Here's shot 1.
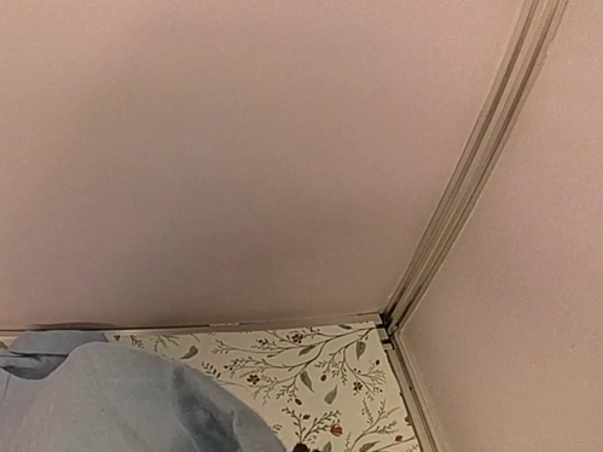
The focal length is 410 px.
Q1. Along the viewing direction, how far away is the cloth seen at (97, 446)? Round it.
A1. around 0.37 m

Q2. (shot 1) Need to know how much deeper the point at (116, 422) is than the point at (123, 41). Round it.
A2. around 0.10 m

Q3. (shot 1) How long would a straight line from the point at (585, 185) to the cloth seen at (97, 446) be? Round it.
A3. around 0.57 m

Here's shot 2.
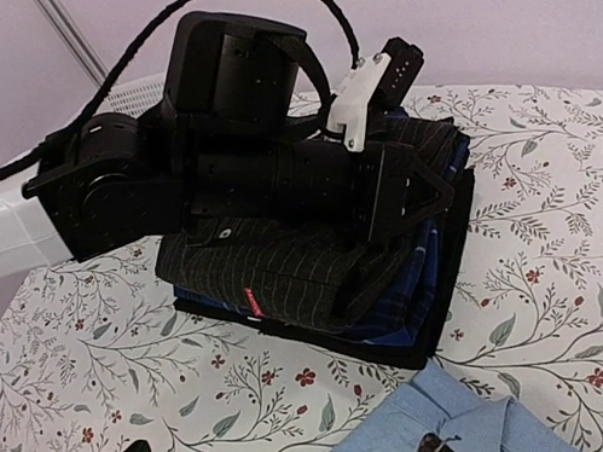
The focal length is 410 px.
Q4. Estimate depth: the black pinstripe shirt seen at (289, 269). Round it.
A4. around 0.27 m

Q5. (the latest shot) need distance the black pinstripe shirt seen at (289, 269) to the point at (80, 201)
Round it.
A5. around 0.14 m

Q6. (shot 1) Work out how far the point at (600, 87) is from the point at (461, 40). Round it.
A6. around 0.14 m

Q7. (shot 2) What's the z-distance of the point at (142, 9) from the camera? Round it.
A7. around 0.61 m

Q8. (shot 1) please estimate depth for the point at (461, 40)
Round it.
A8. around 0.36 m

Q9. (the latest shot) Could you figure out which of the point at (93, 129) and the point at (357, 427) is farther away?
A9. the point at (357, 427)

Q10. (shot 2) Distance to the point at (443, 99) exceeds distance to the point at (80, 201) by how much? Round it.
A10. around 0.32 m

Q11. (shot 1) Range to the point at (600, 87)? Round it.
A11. around 0.29 m

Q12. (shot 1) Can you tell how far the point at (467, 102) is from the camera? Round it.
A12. around 0.42 m

